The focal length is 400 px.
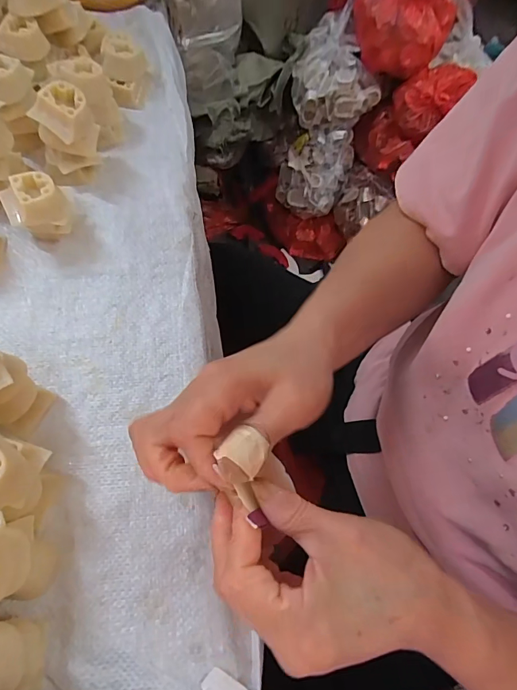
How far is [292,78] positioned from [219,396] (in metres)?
1.216

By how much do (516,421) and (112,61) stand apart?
460mm

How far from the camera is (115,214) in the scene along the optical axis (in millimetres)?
376

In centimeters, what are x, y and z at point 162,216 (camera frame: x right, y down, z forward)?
(-8.6, -10.8, 37.9)

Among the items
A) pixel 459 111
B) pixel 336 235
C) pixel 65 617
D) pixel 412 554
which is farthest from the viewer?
pixel 336 235

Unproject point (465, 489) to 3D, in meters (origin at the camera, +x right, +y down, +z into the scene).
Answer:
(0.138, 0.099, 0.260)

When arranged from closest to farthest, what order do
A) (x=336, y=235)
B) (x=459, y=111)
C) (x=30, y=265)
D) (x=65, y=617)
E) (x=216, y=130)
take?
(x=65, y=617)
(x=459, y=111)
(x=30, y=265)
(x=216, y=130)
(x=336, y=235)

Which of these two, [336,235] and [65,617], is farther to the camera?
[336,235]

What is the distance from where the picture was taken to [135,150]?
1.362ft

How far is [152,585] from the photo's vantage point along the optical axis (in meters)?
0.232

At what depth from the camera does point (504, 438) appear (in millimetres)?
235

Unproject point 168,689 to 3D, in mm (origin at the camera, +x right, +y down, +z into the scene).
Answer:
(-53, 204, 203)

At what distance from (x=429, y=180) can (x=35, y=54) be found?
0.387 m

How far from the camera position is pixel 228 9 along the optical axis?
40.93 inches

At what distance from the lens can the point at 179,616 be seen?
0.224 m

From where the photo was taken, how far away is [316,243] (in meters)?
1.289

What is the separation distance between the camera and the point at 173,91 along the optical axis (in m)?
0.462

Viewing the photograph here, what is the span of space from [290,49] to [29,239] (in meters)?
1.070

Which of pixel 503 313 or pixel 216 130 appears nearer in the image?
pixel 503 313

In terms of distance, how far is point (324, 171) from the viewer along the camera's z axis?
1180 millimetres

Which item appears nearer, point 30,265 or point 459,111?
point 459,111

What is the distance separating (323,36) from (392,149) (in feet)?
1.098

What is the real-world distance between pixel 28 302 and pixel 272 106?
1.072 m
